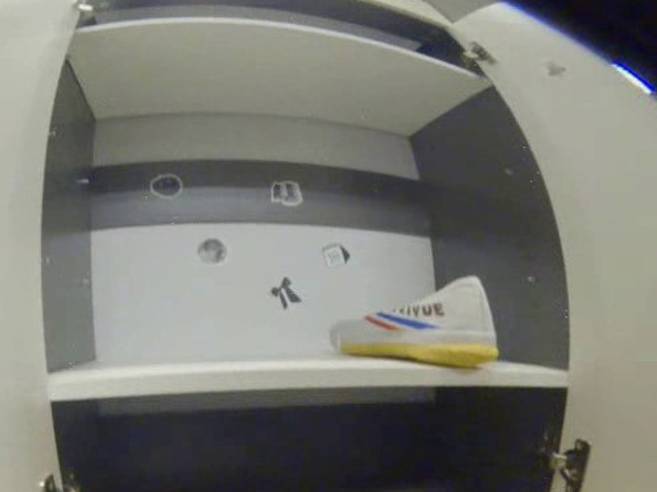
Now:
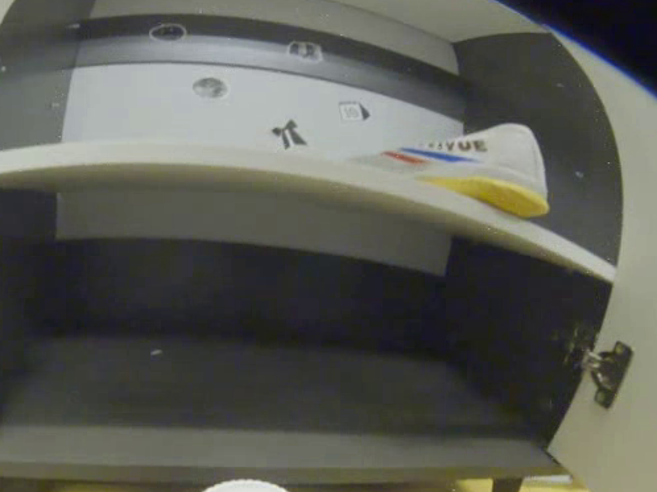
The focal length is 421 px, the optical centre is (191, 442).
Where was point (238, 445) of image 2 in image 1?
out of view
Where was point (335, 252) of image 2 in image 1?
[337, 403]
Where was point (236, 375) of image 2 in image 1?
out of view
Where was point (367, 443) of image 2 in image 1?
out of view
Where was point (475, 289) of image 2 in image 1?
[459, 409]
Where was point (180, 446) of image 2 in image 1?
out of view
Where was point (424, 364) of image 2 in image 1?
[425, 486]
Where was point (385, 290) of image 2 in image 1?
[384, 426]
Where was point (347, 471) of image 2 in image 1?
out of view
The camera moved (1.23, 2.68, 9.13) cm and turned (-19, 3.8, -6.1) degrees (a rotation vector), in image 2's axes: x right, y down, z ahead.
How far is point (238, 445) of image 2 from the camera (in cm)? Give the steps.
In image 1: out of view, so can't triangulate
Depth by eye: about 25.3 cm
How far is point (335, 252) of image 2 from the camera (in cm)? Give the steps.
In image 1: (337, 403)
Lens distortion: too large to triangulate
Depth by eye: about 39.8 cm
